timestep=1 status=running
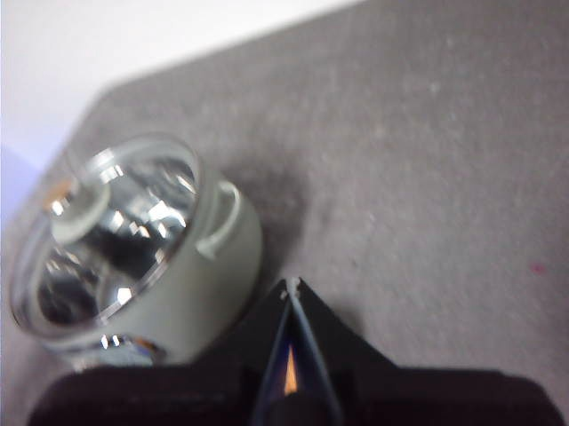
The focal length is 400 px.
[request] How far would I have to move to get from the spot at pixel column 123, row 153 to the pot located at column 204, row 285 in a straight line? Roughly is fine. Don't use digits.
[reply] Twenty centimetres
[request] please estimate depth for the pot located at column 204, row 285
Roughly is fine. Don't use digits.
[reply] Thirty-seven centimetres
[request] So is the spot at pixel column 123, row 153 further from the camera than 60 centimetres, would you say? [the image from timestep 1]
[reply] Nope
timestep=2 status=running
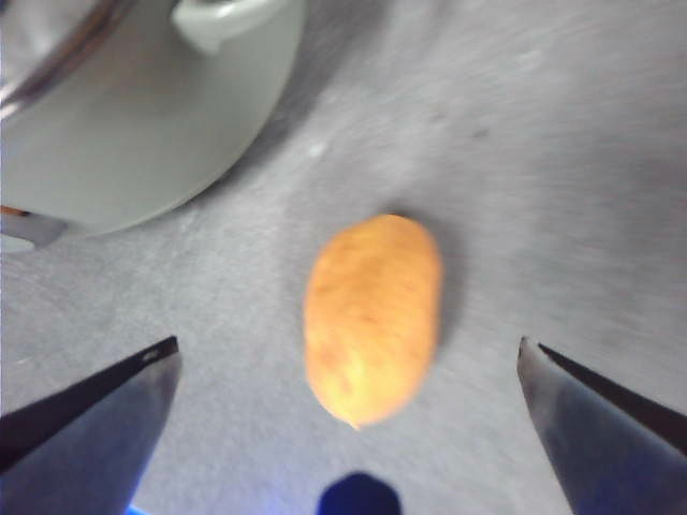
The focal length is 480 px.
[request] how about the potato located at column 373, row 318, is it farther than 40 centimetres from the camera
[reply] Nope
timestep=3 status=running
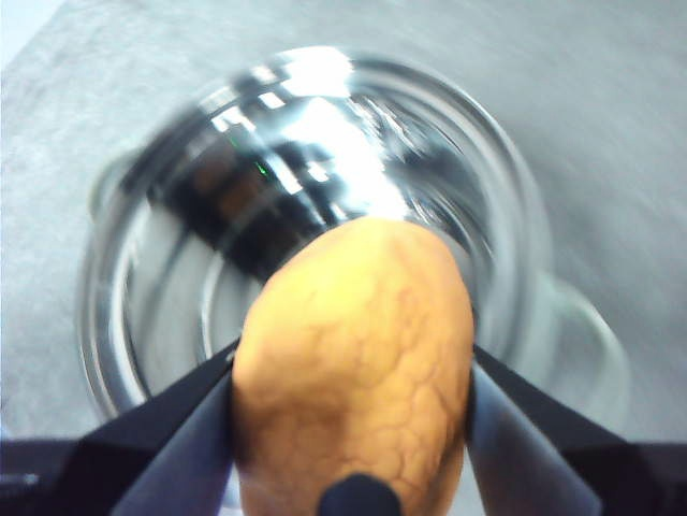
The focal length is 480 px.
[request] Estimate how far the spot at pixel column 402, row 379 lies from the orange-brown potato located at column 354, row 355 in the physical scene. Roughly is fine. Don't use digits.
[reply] One centimetre
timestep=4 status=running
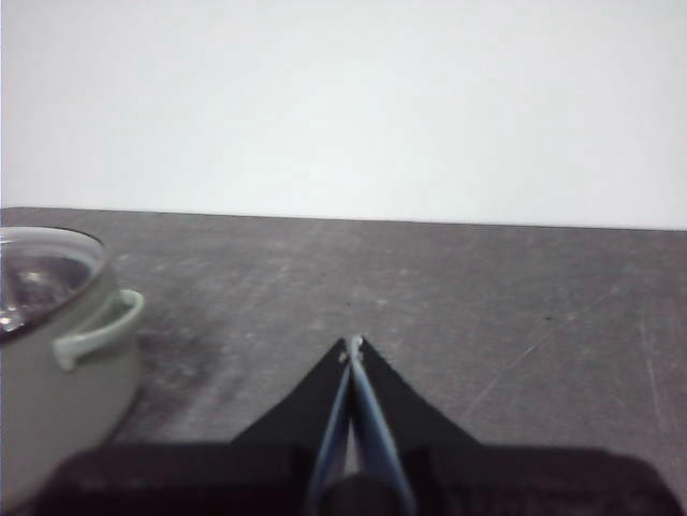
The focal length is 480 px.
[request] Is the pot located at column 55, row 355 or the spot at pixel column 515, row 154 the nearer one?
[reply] The pot located at column 55, row 355
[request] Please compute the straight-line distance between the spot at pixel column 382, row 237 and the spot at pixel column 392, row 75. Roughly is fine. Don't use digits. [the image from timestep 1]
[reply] Twenty-five centimetres
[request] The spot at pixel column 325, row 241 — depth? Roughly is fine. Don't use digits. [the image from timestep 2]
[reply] Twenty-six centimetres
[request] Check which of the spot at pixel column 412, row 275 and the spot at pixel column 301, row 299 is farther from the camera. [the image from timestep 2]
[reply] The spot at pixel column 301, row 299
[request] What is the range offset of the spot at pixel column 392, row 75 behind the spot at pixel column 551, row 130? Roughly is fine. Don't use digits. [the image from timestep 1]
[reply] Fifteen centimetres
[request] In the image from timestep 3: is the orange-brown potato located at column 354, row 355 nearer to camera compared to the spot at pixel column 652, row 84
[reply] Yep
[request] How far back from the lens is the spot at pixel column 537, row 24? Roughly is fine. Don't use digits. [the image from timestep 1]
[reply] Forty-seven centimetres
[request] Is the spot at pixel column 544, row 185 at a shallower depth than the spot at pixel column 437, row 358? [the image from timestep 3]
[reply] Nope
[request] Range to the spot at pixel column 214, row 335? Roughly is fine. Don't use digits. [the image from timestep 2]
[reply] Twenty-six centimetres
